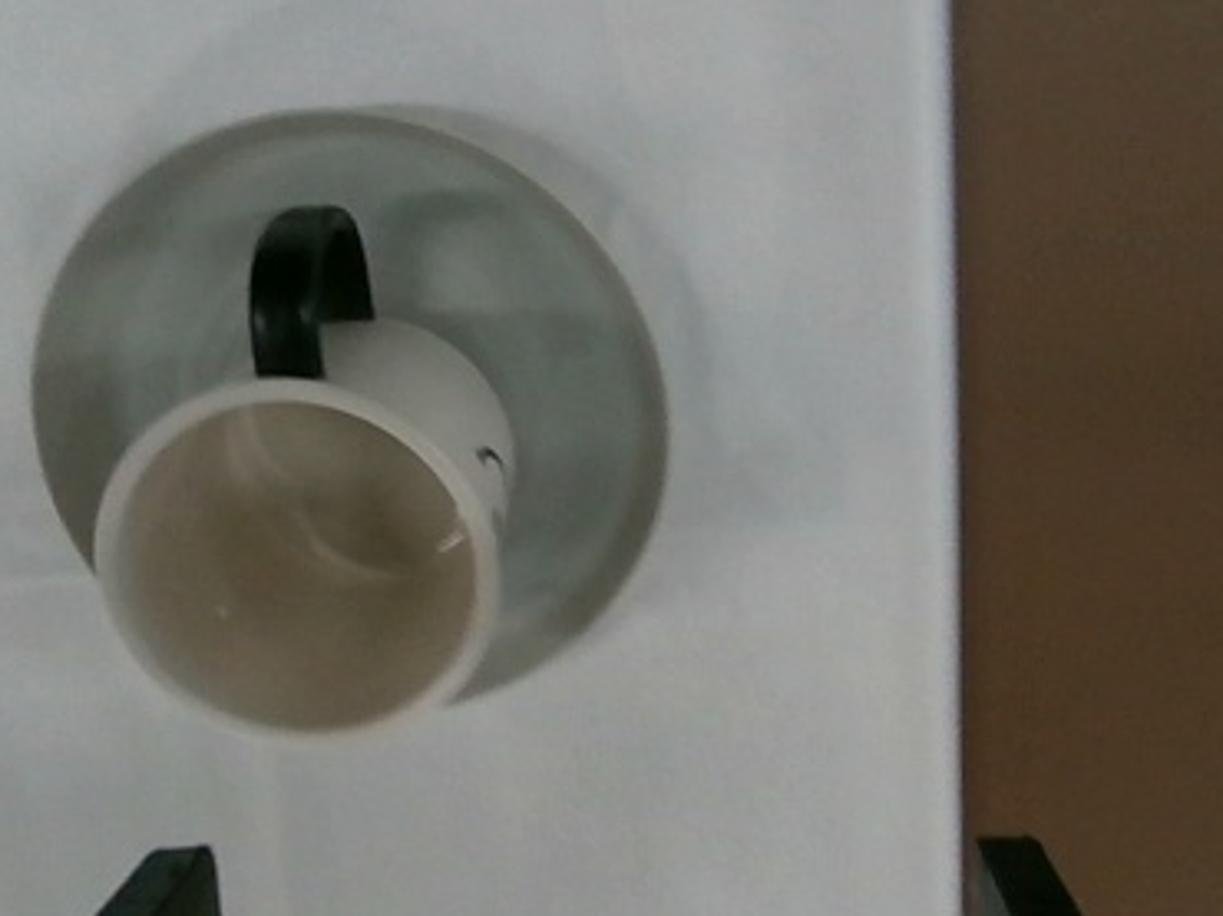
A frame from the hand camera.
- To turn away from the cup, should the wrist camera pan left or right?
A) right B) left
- A)
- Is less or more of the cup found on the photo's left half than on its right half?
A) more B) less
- A)
